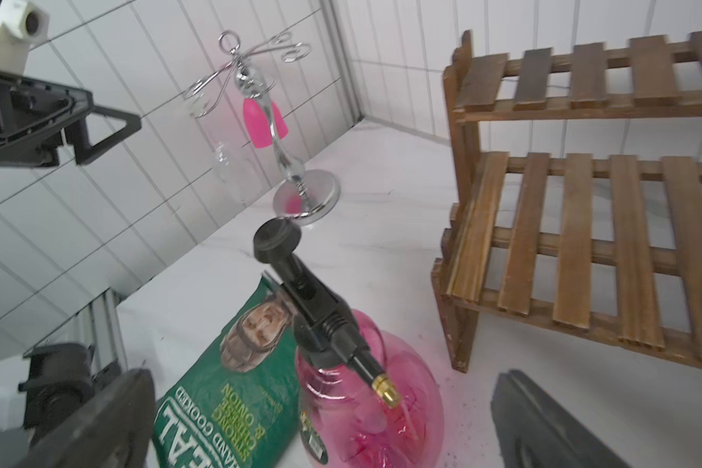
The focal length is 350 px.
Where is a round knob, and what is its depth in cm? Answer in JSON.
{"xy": [277, 237], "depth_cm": 22.7}
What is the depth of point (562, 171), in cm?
40.3
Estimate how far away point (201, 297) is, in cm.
66.2
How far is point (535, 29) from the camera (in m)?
0.522
